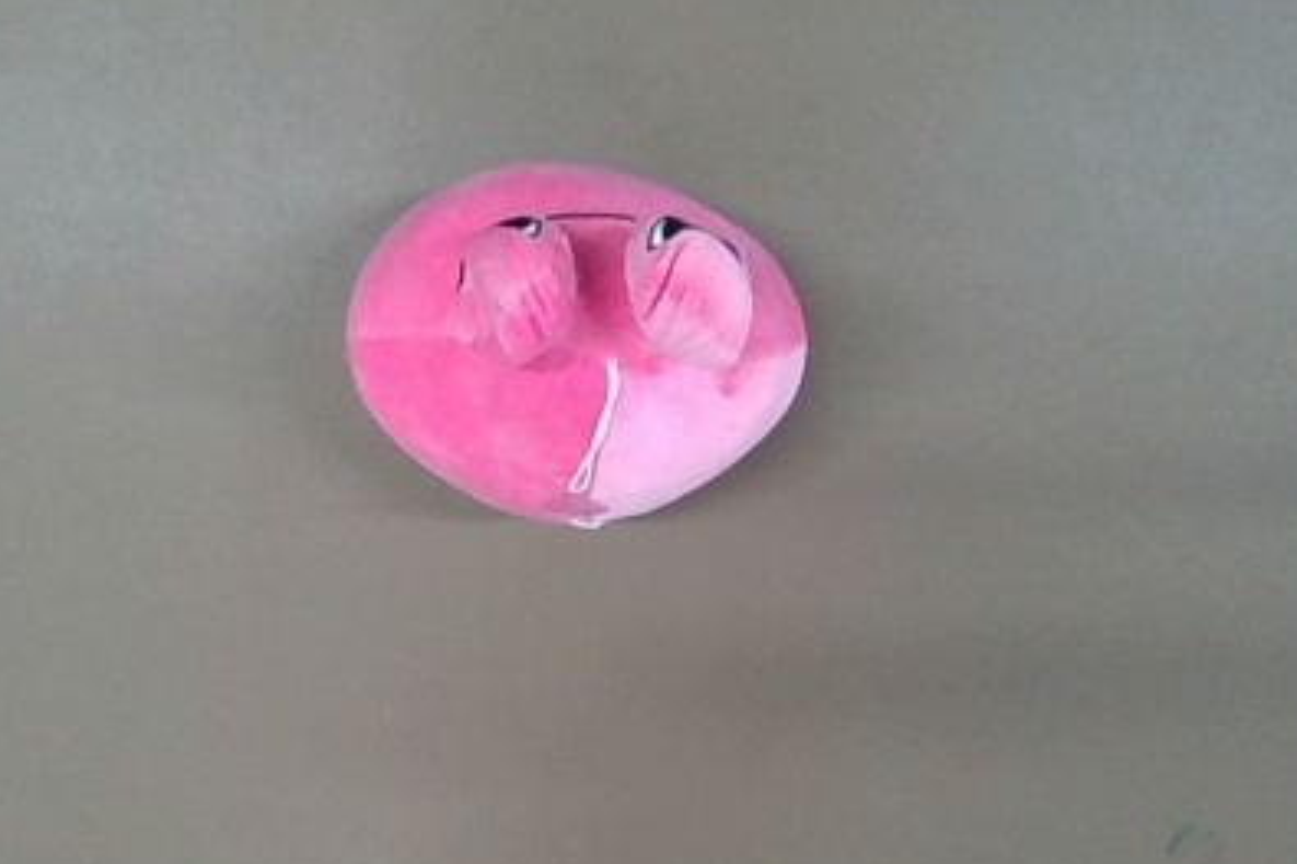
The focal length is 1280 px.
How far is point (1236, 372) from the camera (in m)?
0.608
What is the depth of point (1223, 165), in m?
0.588
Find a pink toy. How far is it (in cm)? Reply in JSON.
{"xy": [576, 343], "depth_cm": 47.2}
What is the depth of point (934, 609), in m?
0.638
